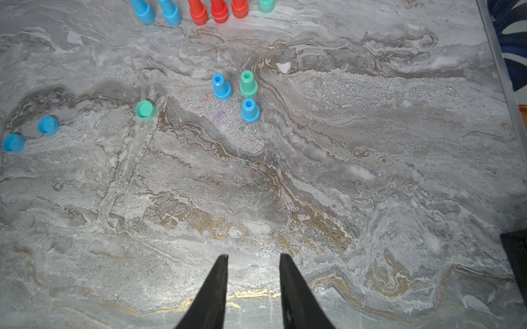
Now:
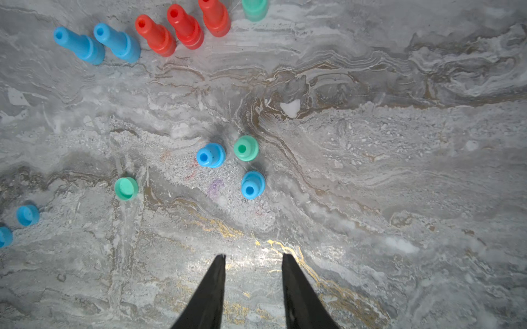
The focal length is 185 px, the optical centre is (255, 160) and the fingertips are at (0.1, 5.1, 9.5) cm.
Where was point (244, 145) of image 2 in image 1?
[248, 81]
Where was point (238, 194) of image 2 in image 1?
[237, 124]
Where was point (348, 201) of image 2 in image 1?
[321, 135]
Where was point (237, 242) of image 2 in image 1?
[230, 162]
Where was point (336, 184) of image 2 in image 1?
[313, 122]
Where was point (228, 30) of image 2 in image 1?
[246, 14]
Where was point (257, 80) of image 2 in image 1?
[262, 47]
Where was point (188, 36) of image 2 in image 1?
[219, 11]
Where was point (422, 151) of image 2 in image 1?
[374, 104]
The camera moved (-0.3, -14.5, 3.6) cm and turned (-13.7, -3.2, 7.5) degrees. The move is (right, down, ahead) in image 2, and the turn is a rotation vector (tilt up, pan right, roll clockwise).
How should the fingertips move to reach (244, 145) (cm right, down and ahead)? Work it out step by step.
Same point in image 1: (248, 81)
Lens distortion: small
Corrected for the turn = (248, 81) rotated by (13.7, 3.2, -7.5) degrees = (243, 23)
Shift in y = 23 − 145 = -122 px
Pixels from centre = 23 − 160 = -137 px
Depth = (focal length × move down − pixels from centre × move ahead) / shift = (185 × (-14.5) − (-137) × 3.6) / (-122) = (-2682.5 − (-493.2)) / (-122) = -2189.3 / (-122) = 17.9 cm
Right of the camera = (x − centre x) × depth / focal length = (244 − 255) × 17.9 / 185 = -1.1 cm
Down from the camera = (y − centre y) × depth / focal length = (145 − 160) × 17.9 / 185 = -1.5 cm
From the fingertips = (right, down, depth) − fingertips = (-1.1, -1.5, 17.9) − (0.1, 5.1, 9.5) = (-1.2, -6.6, 8.4) cm
Would closing now pinch that exact spot? no
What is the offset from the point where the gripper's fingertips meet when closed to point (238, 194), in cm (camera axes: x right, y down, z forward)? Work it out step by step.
Same point in image 1: (237, 124)
Lens distortion: small
Corrected for the turn = (237, 124) rotated by (13.7, 3.2, -7.5) degrees = (238, 78)
Shift in y = 78 − 194 = -116 px
Pixels from centre = 78 − 160 = -82 px
Depth = (focal length × move down − pixels from centre × move ahead) / shift = (185 × (-14.5) − (-82) × 3.6) / (-116) = (-2682.5 − (-295.2)) / (-116) = -2387.3 / (-116) = 20.6 cm
Right of the camera ≈ -1.9 cm
Down from the camera ≈ 3.5 cm
From the fingertips = (right, down, depth) − fingertips = (-1.9, 3.5, 20.6) − (0.1, 5.1, 9.5) = (-2.0, -1.6, 11.1) cm
Would closing now pinch that exact spot? no
